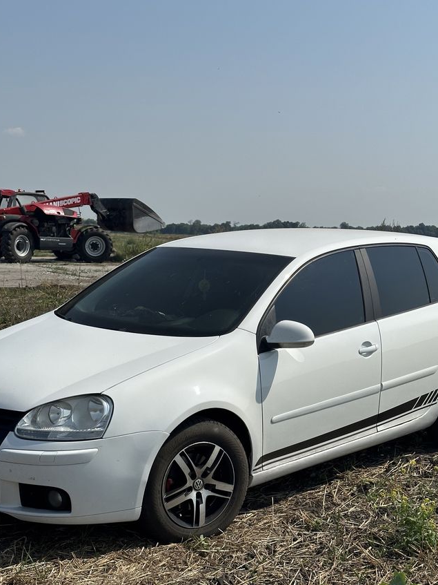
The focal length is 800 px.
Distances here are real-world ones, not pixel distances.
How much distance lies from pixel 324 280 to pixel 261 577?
1851mm

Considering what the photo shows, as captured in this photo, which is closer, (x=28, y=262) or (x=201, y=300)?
(x=201, y=300)

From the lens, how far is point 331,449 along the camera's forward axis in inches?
182

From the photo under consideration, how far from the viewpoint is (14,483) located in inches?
145

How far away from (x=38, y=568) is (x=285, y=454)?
1.44 metres

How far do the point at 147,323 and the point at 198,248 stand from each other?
0.83 metres

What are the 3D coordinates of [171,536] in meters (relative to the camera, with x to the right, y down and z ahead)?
(-0.23, 1.18, 3.84)

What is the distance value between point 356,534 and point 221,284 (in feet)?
5.20

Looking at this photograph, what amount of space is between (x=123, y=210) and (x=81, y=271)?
4.79 meters

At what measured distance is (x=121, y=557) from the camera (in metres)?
3.77

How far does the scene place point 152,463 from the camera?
3720 millimetres

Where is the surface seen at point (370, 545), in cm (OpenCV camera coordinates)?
(75, 126, 396)

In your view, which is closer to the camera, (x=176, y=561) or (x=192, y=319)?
(x=176, y=561)

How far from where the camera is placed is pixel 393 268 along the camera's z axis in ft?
17.2

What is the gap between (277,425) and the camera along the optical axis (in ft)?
13.9

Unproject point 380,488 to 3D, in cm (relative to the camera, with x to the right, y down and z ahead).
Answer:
(95, 116, 470)

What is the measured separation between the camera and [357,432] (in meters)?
4.77

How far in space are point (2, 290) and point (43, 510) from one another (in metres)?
10.9

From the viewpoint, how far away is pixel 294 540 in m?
4.01

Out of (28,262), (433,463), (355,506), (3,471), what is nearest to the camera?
(3,471)

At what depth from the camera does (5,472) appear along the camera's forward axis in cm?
366

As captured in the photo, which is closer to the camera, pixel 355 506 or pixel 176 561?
pixel 176 561

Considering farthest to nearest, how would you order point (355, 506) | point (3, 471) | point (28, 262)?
point (28, 262) → point (355, 506) → point (3, 471)
